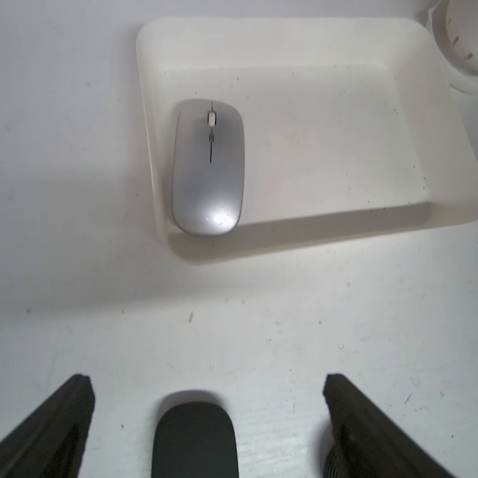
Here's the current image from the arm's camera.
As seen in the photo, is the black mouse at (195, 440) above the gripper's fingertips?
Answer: no
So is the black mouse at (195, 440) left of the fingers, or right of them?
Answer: left
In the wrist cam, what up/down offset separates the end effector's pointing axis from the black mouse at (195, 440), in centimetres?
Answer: down by 11.4 cm
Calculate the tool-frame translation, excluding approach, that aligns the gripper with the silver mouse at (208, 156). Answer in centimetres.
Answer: left by 0.2 cm and up by 4.4 cm
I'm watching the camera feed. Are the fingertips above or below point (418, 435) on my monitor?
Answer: above
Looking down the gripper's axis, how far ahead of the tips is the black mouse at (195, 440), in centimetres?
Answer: about 4.2 cm
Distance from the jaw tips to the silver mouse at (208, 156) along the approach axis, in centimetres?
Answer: about 15.1 cm
